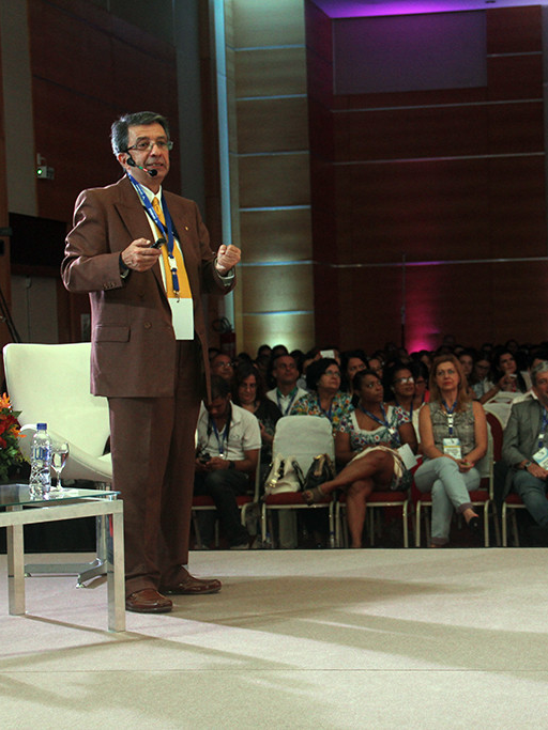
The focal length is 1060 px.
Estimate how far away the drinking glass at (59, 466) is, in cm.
336.2
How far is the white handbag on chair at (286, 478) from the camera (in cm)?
566.8
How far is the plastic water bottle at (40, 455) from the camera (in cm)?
329.1
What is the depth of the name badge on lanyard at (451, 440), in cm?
555.5
